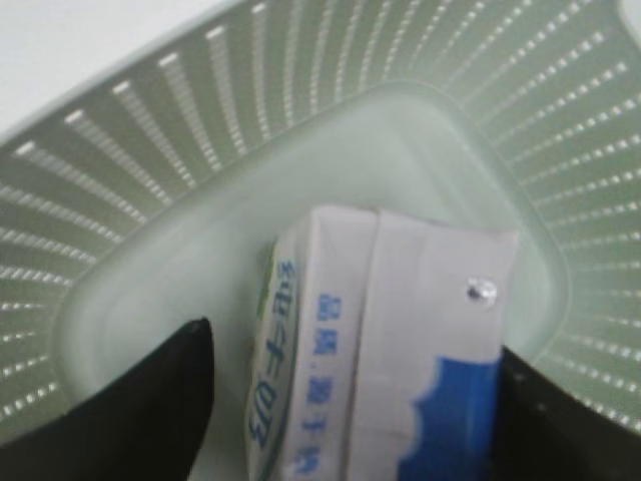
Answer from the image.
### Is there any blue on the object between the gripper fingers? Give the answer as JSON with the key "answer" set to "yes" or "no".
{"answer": "yes"}

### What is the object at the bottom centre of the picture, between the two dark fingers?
It is a milk carton.

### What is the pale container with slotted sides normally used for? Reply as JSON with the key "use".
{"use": "holding and carrying items"}

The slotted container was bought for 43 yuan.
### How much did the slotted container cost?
The slotted container cost 43 yuan.

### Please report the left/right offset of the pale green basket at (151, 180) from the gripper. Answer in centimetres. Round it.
6 left

